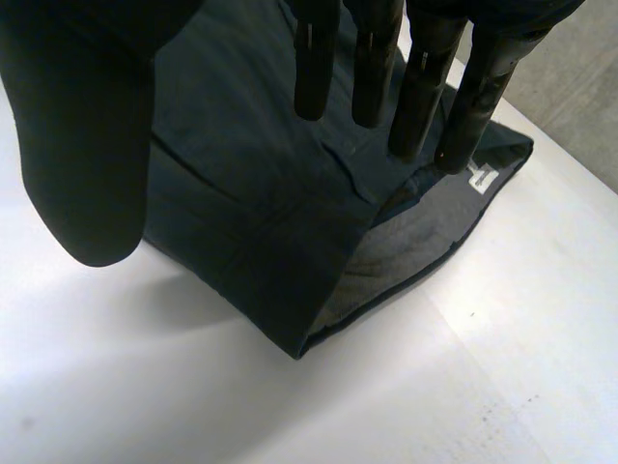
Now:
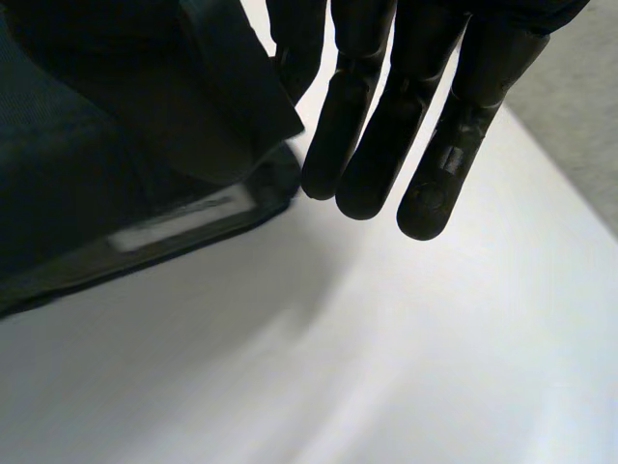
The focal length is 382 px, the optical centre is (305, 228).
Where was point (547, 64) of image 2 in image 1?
out of view
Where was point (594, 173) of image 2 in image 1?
out of view
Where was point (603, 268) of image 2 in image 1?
out of view
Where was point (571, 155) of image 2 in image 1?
out of view
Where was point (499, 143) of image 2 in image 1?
out of view
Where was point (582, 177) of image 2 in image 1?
out of view
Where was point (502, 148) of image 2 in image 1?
out of view
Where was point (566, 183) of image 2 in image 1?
out of view
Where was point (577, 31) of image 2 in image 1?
out of view
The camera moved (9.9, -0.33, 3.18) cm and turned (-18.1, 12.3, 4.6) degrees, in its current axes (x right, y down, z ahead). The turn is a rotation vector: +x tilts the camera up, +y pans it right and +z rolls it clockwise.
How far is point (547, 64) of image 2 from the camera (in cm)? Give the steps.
Same point in image 1: out of view, so can't triangulate
Estimated depth ~ 51.6 cm
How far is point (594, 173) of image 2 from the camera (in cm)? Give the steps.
Same point in image 1: out of view, so can't triangulate
Estimated depth ~ 53.1 cm
